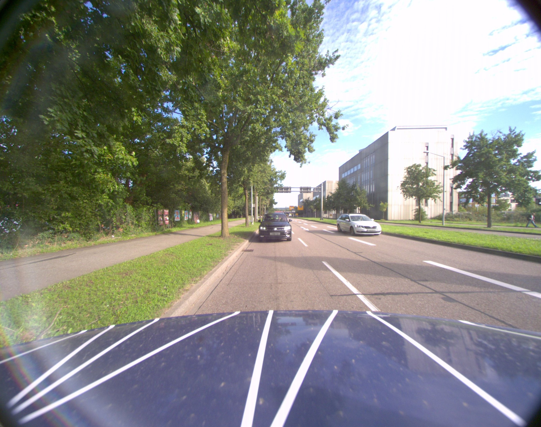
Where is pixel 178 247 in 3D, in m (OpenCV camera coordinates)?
(-4.24, 1.46, 8.69)

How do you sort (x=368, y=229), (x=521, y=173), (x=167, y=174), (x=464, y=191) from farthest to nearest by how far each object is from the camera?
(x=464, y=191), (x=521, y=173), (x=167, y=174), (x=368, y=229)

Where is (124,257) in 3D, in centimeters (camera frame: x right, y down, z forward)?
(-523, 149, 675)

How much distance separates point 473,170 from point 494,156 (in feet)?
6.56

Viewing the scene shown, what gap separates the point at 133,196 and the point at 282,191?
26.6 meters

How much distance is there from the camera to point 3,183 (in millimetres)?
6259

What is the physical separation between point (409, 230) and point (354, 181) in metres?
50.6

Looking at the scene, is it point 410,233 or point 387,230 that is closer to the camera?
point 410,233

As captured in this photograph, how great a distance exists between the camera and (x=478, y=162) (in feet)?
66.6

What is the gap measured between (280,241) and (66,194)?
9.77 meters

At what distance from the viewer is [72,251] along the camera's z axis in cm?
721

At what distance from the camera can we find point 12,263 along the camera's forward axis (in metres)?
5.51

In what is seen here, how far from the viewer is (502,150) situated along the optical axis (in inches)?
775

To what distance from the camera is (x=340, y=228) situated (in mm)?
14991

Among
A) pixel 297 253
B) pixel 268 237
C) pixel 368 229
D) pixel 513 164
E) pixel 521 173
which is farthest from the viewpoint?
pixel 513 164

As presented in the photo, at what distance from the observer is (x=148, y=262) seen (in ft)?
20.2

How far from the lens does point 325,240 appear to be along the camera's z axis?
37.6ft

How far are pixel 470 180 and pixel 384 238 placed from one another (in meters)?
18.7

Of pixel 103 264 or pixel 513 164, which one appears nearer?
pixel 103 264

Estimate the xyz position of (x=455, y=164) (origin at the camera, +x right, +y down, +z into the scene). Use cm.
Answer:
(2244, -622, 2322)

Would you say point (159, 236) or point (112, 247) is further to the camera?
point (159, 236)

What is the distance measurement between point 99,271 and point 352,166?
7964cm

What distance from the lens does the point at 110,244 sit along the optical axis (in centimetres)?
882
